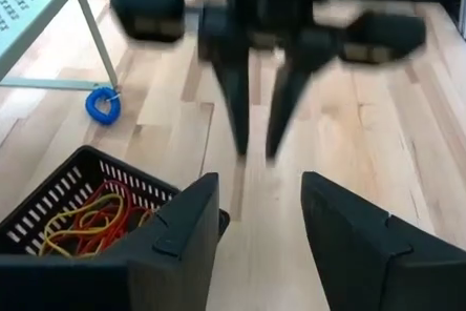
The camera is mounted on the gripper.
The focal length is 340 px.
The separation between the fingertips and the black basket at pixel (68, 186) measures 249 millimetres.
